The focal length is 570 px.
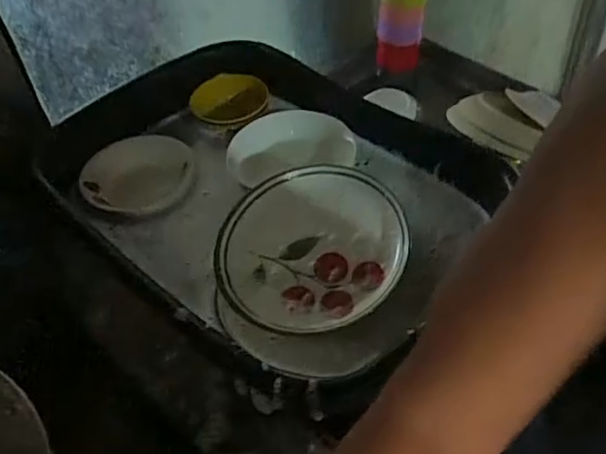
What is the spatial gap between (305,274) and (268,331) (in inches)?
3.20

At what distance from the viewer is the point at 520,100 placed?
84.2 centimetres

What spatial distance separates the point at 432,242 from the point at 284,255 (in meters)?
0.168

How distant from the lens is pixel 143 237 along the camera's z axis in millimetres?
674

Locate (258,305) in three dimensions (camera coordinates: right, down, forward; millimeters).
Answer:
(-47, 84, 606)

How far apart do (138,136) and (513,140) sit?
1.754 feet

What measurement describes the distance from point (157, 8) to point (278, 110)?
0.260 meters

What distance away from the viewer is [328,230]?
650mm

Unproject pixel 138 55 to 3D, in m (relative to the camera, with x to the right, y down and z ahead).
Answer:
(-0.250, -0.263, 0.883)

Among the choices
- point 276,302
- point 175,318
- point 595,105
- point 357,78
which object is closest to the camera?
point 595,105

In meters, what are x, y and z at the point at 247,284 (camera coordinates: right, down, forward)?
(-0.061, 0.064, 0.627)

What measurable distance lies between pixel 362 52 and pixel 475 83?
0.759ft

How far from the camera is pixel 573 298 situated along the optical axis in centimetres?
22.9

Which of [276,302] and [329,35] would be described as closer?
[276,302]

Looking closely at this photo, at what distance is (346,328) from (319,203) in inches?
6.68

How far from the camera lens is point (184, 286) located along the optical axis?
2.047 ft

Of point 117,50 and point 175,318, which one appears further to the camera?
point 117,50

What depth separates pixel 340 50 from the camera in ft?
4.024

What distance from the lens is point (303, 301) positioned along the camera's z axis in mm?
607

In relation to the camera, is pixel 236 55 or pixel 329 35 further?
pixel 329 35

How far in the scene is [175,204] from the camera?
70.9 cm

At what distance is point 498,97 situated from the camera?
0.854 meters

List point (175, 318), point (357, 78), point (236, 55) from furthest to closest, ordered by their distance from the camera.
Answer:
point (357, 78) → point (236, 55) → point (175, 318)
